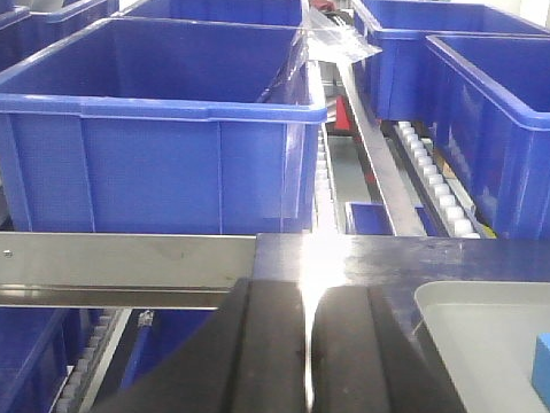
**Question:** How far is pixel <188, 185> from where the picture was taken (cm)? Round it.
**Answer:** Roughly 59 cm.

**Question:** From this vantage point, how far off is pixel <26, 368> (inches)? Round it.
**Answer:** Roughly 40 in.

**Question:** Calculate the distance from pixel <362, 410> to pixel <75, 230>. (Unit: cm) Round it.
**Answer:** Roughly 58 cm.

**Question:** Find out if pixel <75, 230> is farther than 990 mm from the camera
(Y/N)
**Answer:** N.

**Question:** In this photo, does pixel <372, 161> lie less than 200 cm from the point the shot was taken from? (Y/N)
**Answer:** Y.

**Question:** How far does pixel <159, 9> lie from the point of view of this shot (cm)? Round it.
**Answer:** Roughly 123 cm.

